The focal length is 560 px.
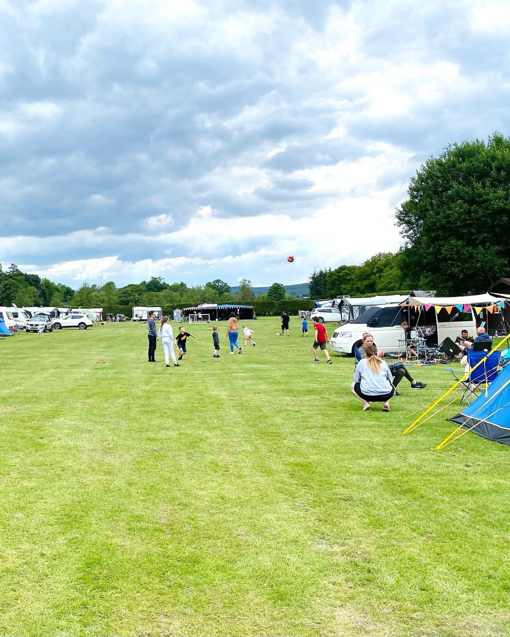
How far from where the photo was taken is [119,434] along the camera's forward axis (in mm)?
8250

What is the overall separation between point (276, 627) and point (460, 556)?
1709 mm

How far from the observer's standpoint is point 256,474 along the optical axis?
20.8ft

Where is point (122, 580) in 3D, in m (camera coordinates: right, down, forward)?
(-0.94, 1.86, 3.92)

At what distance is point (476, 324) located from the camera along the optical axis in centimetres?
2286

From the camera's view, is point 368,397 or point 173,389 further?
point 173,389

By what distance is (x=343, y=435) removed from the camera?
8.14 meters

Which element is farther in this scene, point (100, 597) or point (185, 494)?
point (185, 494)

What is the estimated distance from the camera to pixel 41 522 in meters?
4.96

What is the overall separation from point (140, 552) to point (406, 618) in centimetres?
204

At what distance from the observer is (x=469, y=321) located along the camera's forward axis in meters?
21.2

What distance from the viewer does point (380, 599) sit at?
365 centimetres

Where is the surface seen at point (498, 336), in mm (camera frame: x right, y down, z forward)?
(11876, 890, 27094)

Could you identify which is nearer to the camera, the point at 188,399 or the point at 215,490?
the point at 215,490

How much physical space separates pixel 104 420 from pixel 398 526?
5880mm

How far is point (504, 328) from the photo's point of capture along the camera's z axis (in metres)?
27.8

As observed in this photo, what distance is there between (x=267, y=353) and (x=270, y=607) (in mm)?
19515

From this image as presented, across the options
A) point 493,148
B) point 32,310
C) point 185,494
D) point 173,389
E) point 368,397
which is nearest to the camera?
point 185,494

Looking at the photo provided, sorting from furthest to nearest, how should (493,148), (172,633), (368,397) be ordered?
(493,148), (368,397), (172,633)

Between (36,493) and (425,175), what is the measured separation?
32102 millimetres

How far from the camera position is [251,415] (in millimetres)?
9758

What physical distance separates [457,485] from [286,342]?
2402cm

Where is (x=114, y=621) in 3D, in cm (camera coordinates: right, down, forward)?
(-87, 187, 344)
